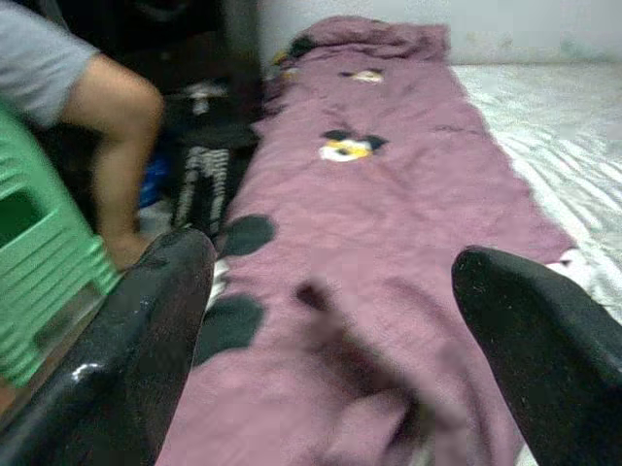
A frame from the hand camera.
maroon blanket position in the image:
(389, 215)
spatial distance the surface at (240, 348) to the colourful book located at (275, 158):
Not in frame
